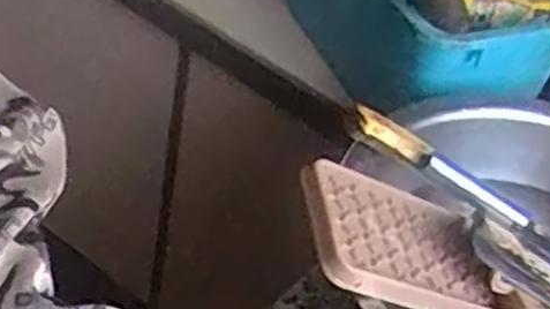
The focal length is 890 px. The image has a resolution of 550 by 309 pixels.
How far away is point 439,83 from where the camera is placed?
753mm

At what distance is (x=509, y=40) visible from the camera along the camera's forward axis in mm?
723

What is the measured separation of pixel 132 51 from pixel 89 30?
2.48 inches

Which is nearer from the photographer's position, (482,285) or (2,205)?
(2,205)

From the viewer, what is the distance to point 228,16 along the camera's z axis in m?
1.012

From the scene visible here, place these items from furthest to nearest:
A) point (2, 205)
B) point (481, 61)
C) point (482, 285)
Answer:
point (481, 61) > point (482, 285) > point (2, 205)

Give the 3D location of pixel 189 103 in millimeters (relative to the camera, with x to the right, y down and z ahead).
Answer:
(-93, -55, 964)

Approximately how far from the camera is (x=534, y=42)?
74.0cm

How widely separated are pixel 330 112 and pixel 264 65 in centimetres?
8.8

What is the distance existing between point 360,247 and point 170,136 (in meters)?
0.503

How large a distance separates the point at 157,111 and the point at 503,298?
0.528m

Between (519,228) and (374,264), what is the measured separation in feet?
0.475

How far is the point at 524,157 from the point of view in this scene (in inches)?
29.16

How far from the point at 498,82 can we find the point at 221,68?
0.278 m

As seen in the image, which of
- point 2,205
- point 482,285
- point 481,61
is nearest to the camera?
point 2,205

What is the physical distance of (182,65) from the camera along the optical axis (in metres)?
0.938

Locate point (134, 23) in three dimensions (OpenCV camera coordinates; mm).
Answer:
(-151, -140, 955)

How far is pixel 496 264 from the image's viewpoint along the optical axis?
59.5cm

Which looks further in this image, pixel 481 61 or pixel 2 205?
pixel 481 61

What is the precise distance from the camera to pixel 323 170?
57.4cm

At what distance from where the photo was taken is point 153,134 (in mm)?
1040

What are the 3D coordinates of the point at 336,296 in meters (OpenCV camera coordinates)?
(0.045, 0.106, 0.651)
